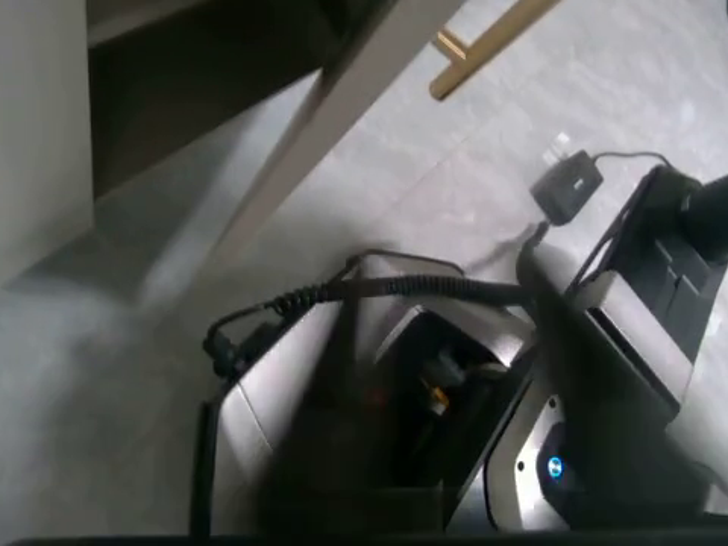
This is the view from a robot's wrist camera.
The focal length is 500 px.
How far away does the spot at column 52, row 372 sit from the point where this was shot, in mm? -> From the lens, the spot at column 52, row 372 is about 568 mm away.
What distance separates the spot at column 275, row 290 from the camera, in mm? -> The distance from the camera to the spot at column 275, row 290 is 712 mm.
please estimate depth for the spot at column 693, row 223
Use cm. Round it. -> From the lens, the spot at column 693, row 223 is about 48 cm away.
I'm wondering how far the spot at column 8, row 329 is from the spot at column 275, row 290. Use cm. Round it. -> Taking depth into account, the spot at column 275, row 290 and the spot at column 8, row 329 are 30 cm apart.
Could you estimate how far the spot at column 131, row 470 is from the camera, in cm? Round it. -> In this image, the depth of the spot at column 131, row 470 is roughly 59 cm.
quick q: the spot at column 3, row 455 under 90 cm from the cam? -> Yes.
